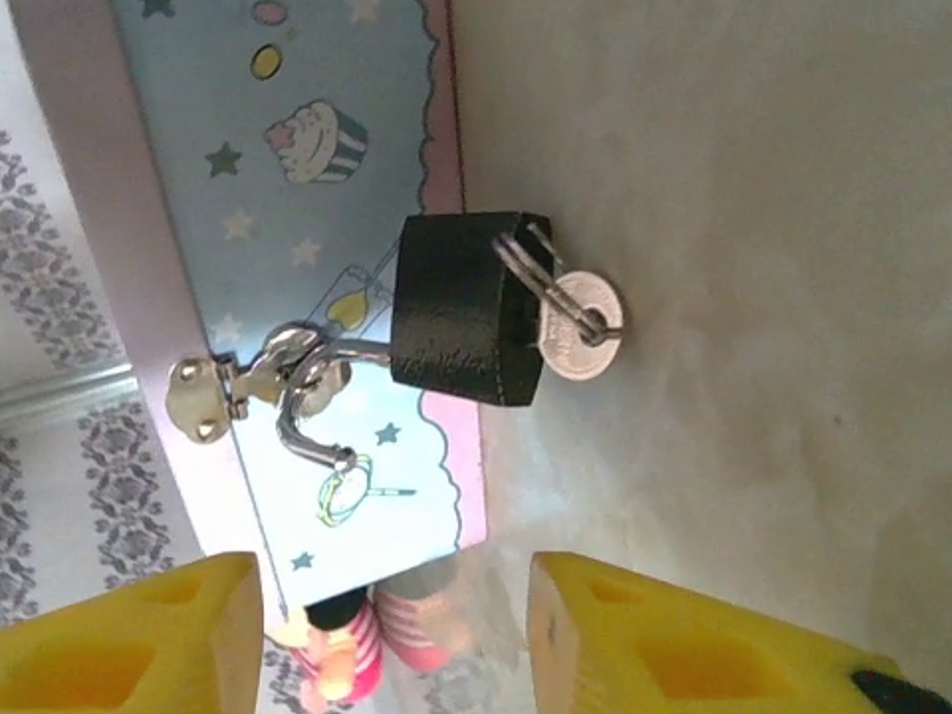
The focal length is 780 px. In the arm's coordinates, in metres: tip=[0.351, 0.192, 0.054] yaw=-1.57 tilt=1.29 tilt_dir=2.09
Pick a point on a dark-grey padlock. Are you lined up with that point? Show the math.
Dark-grey padlock: pixel (463, 316)
Spot straight below the gripper: (716, 477)
Offset right in the picture ≈ -0.042 m
Offset up in the picture ≈ -0.012 m (as if seen from straight overhead; perspective puts the point's pixel above the landing spot)
Picture right, in the arm's axes = (cos(yaw), sin(yaw)) = (cos(-1.57), sin(-1.57)) = (0.001, -1.000)
Picture up, in the arm's axes = (-sin(yaw), cos(yaw)) = (1.000, 0.001)
Move = offset right · picture right + offset up · picture up = -0.042 · (0.001, -1.000) + (-0.012) · (1.000, 0.001) = (-0.012, 0.042) m
New position = tip + move = (0.351, 0.192) + (-0.012, 0.042) = (0.339, 0.234) m
Distance to move = √((-0.012)² + 0.042²) = 0.044 m
Lined up (within 0.02 m)? 0.044 ≥ 0.02, so no
